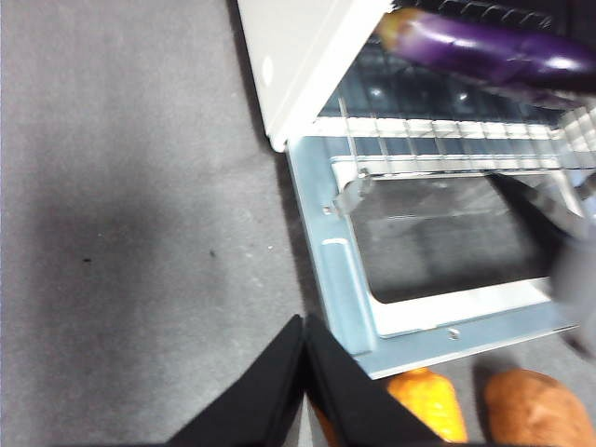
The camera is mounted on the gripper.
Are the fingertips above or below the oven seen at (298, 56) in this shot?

below

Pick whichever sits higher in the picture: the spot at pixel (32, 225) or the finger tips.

the spot at pixel (32, 225)

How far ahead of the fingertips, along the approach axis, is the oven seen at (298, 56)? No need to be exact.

16 cm

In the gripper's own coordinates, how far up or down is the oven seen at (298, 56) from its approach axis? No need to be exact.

up 8 cm

